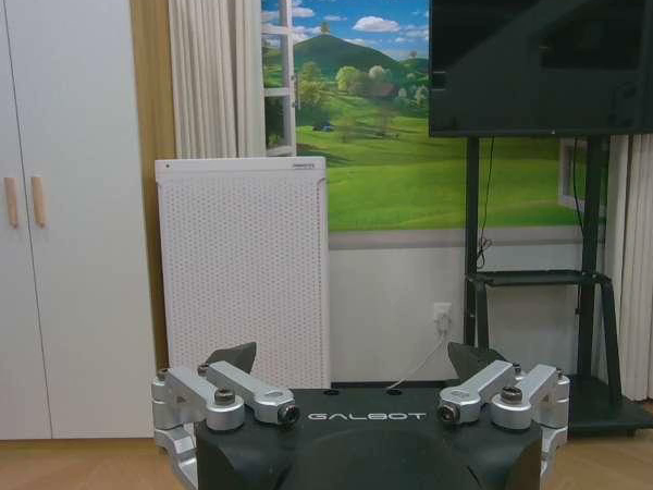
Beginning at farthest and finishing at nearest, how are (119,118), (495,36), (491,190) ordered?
(491,190) > (495,36) > (119,118)

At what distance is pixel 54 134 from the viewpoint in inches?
55.14

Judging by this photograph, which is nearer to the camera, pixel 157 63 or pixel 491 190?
pixel 157 63

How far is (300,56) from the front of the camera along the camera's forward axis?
183.4 cm

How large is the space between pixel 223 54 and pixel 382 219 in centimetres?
93.0

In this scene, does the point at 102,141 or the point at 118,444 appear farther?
the point at 118,444

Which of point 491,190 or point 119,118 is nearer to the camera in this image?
point 119,118

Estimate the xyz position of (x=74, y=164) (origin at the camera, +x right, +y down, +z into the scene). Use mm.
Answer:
(-824, -261, 1411)

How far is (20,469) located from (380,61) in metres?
2.04

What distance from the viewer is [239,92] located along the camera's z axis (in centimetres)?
171.3

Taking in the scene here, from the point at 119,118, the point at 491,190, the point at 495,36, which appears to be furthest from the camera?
the point at 491,190

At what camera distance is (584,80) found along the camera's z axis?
1.58 metres

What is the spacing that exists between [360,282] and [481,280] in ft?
1.71

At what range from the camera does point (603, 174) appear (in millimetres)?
1840

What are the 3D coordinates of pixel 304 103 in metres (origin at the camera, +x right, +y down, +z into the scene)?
(-0.095, -0.604, 1.856)

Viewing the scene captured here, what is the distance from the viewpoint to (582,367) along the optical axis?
6.060 feet

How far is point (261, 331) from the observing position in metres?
1.44

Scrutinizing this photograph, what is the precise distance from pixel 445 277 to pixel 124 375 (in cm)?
134.8

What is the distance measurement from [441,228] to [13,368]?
1.73 metres

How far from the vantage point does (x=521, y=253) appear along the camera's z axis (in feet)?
6.24

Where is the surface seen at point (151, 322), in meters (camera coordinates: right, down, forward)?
(-0.596, 0.266, 1.465)

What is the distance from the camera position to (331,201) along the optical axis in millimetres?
1897

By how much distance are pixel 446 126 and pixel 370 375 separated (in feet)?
3.74
